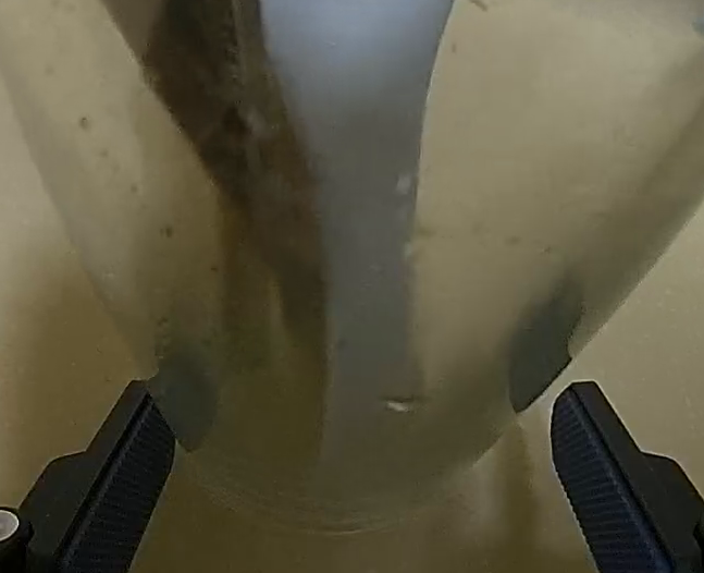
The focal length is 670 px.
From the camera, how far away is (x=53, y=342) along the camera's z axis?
0.14 m

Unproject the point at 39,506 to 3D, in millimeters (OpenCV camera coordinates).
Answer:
(-41, 30, 78)

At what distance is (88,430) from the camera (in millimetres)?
133

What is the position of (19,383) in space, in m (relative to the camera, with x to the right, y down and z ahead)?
(-0.074, 0.023, 0.136)

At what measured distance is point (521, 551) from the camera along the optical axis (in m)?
0.13

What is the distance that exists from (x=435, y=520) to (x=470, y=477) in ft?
0.04

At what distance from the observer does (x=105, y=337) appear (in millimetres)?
145

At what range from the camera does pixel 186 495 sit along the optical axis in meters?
0.13

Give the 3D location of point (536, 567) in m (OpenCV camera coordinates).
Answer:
(0.037, 0.058, 0.124)

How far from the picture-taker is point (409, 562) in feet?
0.41

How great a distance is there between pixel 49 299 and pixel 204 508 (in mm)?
62

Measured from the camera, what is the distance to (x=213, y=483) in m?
0.13

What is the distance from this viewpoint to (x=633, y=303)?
16.0 cm

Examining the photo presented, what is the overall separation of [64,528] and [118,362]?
0.07 metres

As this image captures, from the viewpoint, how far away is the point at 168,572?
11.9cm
